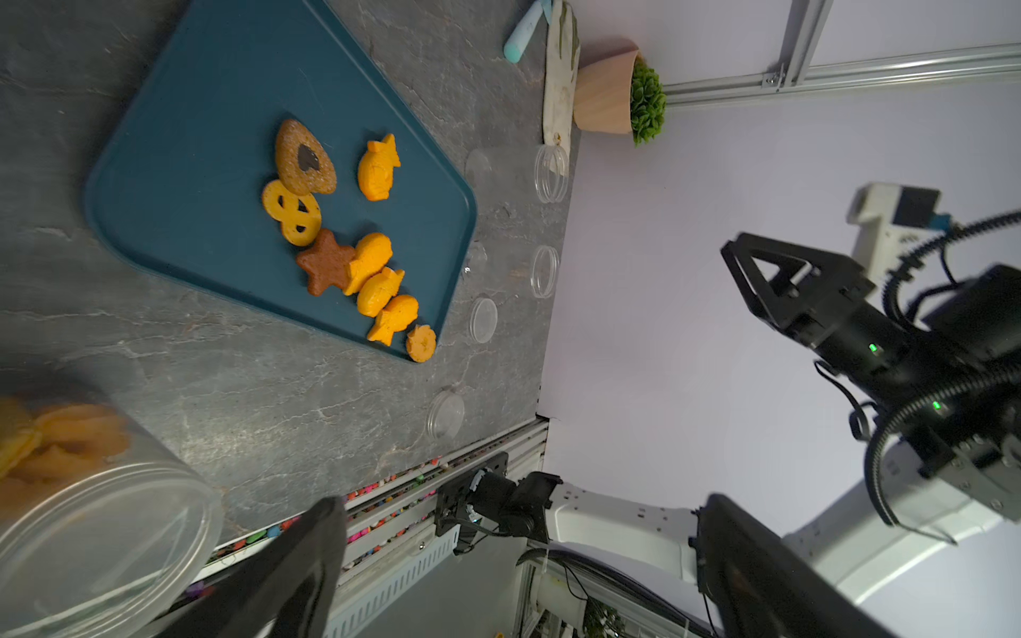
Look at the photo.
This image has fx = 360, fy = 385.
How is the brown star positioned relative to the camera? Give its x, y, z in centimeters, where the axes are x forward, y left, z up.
(28.7, 15.2, 4.1)
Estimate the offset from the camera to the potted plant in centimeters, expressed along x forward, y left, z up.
(65.7, -19.1, 37.8)
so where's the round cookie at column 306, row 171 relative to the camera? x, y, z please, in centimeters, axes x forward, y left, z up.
(26.7, 15.5, 10.0)
